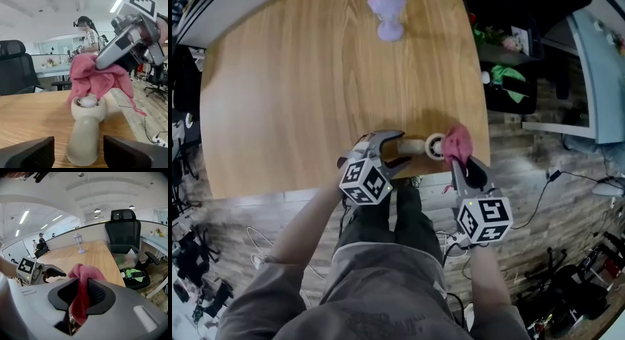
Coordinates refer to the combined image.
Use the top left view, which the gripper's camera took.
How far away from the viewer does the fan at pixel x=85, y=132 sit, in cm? 10.7 cm or so.
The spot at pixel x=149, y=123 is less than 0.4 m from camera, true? Nope.
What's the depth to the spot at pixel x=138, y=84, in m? Roughly 2.498 m from the viewpoint.
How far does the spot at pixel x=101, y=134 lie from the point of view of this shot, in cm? About 13.6 cm from the camera.
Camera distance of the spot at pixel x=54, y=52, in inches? It's about 195.7 in away.
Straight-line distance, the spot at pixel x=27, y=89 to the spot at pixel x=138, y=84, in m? Looks like 2.904 m.
